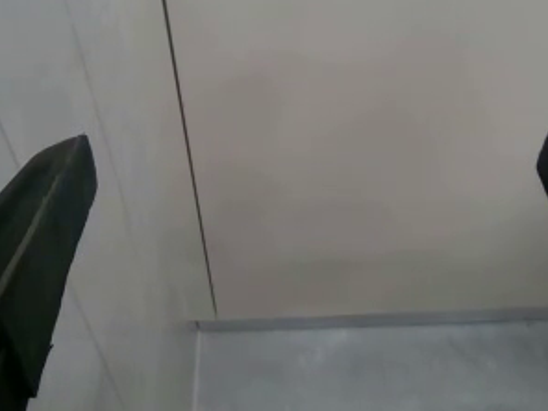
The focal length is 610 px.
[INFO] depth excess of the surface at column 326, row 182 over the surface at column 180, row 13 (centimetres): 13.6
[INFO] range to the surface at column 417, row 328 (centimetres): 78.7
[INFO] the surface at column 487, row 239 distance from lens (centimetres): 63.1
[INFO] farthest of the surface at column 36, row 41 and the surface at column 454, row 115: surface at column 454, row 115
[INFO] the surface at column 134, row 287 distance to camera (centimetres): 45.8
